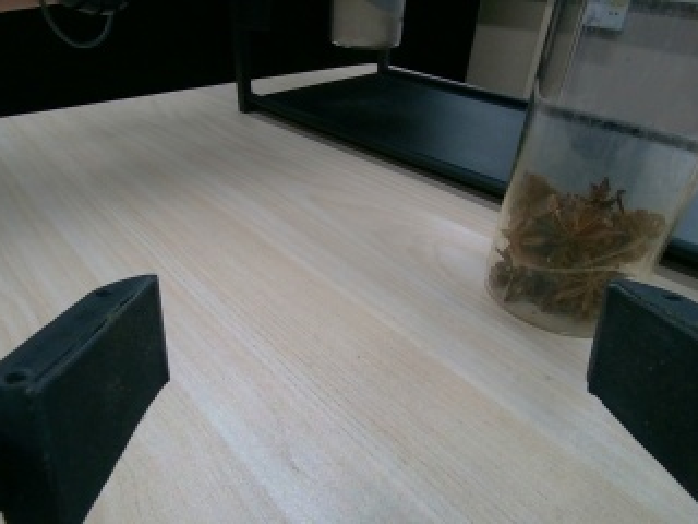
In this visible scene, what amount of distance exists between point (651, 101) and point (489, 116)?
0.959ft

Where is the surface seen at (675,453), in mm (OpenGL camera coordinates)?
(53, -31, -79)

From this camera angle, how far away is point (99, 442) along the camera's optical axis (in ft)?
0.22

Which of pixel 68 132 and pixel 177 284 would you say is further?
pixel 68 132

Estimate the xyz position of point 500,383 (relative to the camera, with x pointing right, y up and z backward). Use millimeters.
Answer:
(56, -45, -177)

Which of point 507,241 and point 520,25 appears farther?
point 520,25

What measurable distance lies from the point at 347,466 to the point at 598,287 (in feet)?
0.40

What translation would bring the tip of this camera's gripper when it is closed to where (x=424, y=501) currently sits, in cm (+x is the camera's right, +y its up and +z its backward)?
(1.7, -6.2, -2.4)

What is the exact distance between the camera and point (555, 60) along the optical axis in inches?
6.65

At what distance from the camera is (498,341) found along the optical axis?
196 mm

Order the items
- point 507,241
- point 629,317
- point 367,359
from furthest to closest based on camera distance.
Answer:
point 507,241, point 367,359, point 629,317

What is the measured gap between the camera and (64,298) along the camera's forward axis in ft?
0.66

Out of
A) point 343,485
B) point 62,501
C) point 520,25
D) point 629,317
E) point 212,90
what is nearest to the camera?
point 62,501

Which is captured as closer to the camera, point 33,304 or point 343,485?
point 343,485

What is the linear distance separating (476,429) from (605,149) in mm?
105

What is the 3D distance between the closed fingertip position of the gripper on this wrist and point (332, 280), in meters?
0.11

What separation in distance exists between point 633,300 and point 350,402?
0.337ft

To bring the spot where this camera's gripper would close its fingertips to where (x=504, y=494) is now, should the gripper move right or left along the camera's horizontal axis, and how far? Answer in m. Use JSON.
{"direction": "right", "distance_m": 0.041}

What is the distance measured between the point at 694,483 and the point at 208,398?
5.31 inches

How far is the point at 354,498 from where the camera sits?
0.446 ft

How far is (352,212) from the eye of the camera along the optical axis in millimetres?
283

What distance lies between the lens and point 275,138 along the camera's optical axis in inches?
15.11

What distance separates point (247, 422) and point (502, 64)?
6.039 ft

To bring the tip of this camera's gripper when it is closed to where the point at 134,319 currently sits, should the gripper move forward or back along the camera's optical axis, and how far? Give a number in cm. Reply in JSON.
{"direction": "back", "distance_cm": 3.4}

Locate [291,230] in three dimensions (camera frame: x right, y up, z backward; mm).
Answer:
(-32, 18, -262)

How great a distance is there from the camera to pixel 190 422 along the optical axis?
0.15m

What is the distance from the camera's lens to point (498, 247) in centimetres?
21.3
